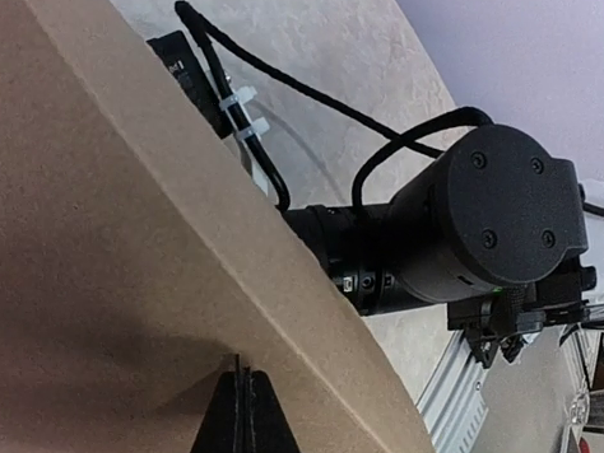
(1) how far r the fingers from the cardboard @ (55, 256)
(Unit: millimetres) Leave out the unit.
Solution: 51
